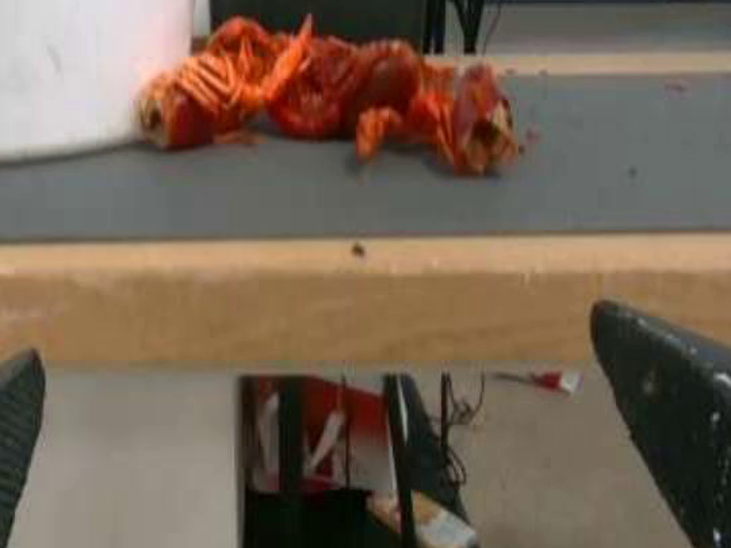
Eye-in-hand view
pixel (348, 176) z-depth: 10.1 inches
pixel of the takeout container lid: takeout container lid not visible
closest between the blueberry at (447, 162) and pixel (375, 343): not in view
closer: pixel (479, 498) or pixel (360, 141): pixel (360, 141)
depth of the dark grey mat at (557, 184): 10.1 inches
